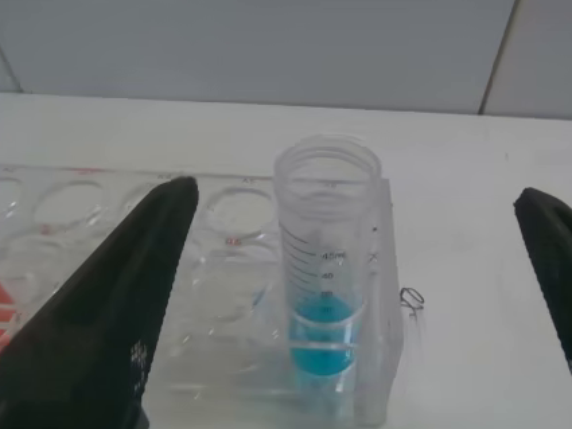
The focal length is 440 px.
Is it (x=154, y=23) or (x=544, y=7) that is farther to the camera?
(x=154, y=23)

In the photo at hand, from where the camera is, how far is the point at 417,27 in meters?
0.317

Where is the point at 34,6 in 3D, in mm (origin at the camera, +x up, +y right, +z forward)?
(158, -190, 343)

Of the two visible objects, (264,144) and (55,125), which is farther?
(55,125)

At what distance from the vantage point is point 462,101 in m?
0.354

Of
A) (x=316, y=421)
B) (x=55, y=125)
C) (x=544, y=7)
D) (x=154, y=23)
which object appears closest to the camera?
(x=316, y=421)

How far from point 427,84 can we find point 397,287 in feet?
0.621

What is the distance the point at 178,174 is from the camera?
31.5 centimetres

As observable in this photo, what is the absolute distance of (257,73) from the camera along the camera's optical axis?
1.177 feet

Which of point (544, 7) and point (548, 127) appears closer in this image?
point (544, 7)

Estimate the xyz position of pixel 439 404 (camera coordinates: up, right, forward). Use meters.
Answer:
(-0.086, 0.070, 0.193)

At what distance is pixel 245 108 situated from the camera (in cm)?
37.4

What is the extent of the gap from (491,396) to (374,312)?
67mm

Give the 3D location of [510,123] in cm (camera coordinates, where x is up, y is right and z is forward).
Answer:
(7.6, 18.8, 35.1)

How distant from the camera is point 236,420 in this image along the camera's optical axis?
0.193 metres

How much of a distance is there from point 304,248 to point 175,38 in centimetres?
28.1

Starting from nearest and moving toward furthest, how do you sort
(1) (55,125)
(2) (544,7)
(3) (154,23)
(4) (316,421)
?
(4) (316,421) → (2) (544,7) → (3) (154,23) → (1) (55,125)

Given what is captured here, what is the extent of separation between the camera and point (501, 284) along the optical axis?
0.781 ft

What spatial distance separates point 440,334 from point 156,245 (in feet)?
0.560

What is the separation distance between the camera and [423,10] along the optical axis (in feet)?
1.010

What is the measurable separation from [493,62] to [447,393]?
256mm

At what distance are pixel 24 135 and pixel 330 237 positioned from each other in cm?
33.0

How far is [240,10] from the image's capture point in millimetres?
325
